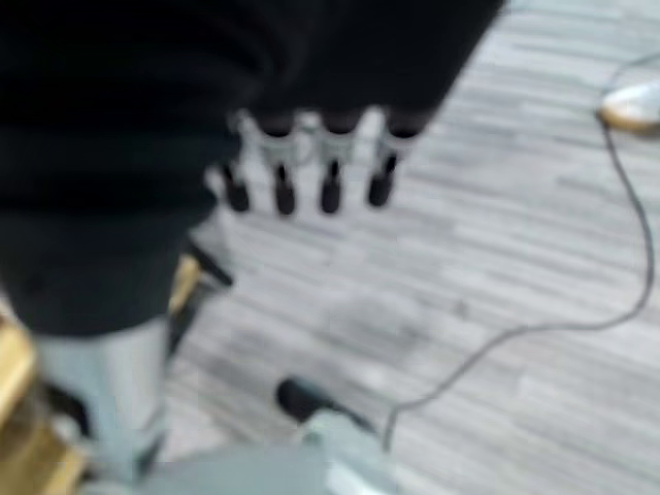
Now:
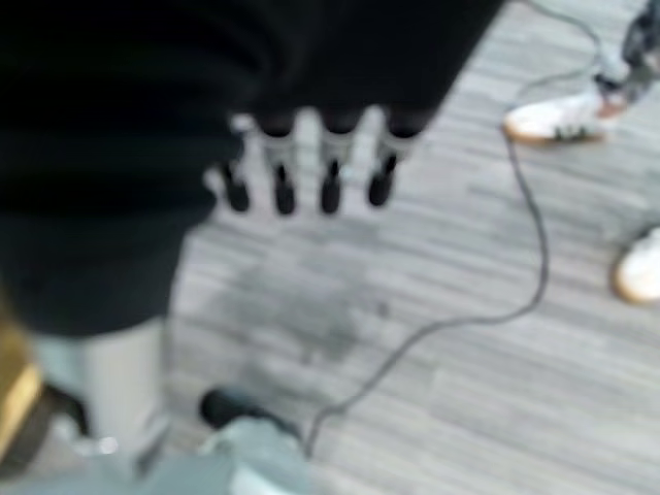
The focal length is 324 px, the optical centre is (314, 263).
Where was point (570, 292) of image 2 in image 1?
out of view
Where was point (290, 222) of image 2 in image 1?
[359, 217]
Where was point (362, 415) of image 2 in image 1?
[437, 416]
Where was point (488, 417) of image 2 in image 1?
[580, 430]
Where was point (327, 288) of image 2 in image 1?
[399, 285]
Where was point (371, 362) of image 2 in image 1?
[447, 363]
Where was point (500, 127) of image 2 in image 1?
[595, 113]
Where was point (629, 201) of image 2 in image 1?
out of view
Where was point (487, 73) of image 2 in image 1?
[576, 54]
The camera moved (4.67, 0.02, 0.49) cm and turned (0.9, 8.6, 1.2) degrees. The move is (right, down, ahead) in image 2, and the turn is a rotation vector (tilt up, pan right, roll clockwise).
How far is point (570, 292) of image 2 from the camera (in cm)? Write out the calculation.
Same point in image 1: out of view, so can't triangulate
Estimated depth ~ 63.5 cm
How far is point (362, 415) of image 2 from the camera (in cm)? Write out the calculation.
Same point in image 1: (437, 416)
Lens distortion: small
With the camera's turn undone = (437, 416) rotated by (-0.9, -8.6, -1.2) degrees = (388, 413)
Parallax in x = 388 - 362 = 26 px
Pixels from centre = 388 - 314 = 74 px
Depth = (focal length * move right - pixels from centre * move ahead) / parallax = (324 * 4.67 - 74 * 0.49) / 26 = (1513.08 - 36.26) / 26 = 1476.82 / 26 = 56.8 cm
